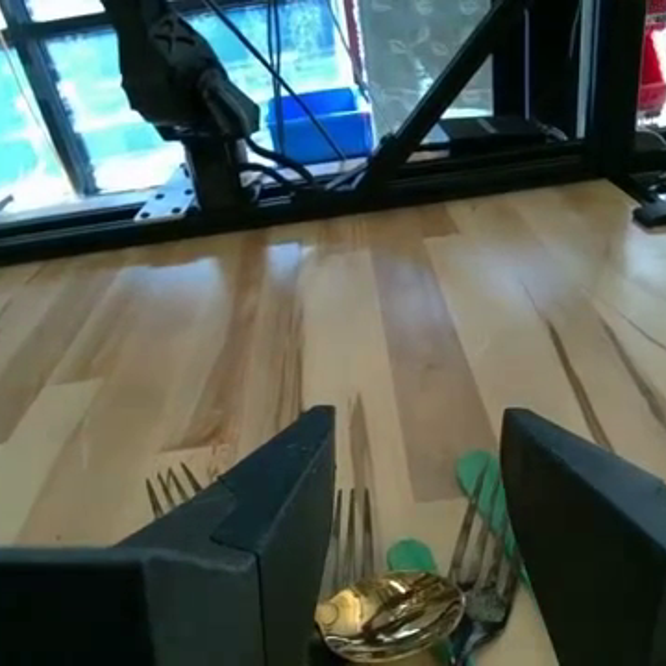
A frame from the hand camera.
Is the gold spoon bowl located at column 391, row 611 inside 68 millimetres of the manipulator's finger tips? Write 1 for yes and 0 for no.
0
